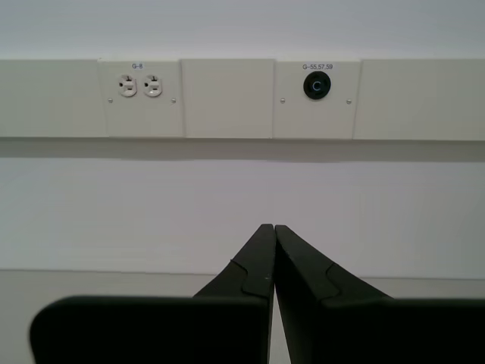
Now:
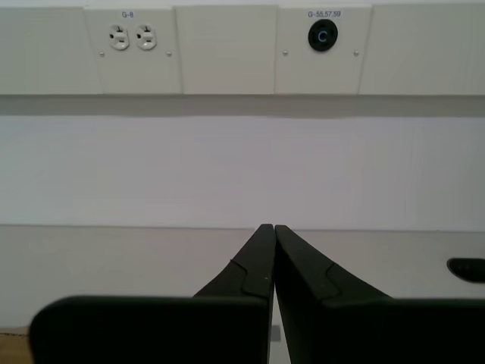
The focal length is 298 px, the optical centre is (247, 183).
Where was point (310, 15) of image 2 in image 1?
[304, 67]
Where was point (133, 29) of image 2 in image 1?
[141, 79]
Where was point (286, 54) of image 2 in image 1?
[283, 101]
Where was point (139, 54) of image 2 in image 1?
[146, 101]
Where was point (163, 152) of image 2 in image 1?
[163, 194]
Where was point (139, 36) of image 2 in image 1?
[146, 84]
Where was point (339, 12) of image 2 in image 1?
[331, 65]
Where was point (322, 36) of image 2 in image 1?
[316, 86]
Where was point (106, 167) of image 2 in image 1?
[105, 209]
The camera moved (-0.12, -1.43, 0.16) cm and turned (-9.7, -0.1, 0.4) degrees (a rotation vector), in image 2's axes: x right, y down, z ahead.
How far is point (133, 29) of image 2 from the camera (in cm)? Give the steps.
Same point in image 1: (141, 79)
Lens distortion: small
With the camera's turn undone = (141, 79) rotated by (9.7, 0.1, -0.4) degrees = (132, 19)
Parallax in y = 19 - 29 = -10 px
Pixels from centre = 19 - 183 = -164 px
Depth = (focal length · move down - pixels from centre · move ahead) / parallax = (298 · (-1.43) - (-164) · 0.16) / (-10) = (-426.14 - (-26.24)) / (-10) = -399.9 / (-10) = 40.0 cm
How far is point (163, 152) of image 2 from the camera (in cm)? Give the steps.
Same point in image 1: (163, 194)
Lens distortion: small
With the camera's turn undone = (163, 194) rotated by (9.7, 0.1, -0.4) degrees = (163, 144)
Parallax in y = 144 - 152 = -8 px, too small to triangulate
Depth ≈ 54.7 cm
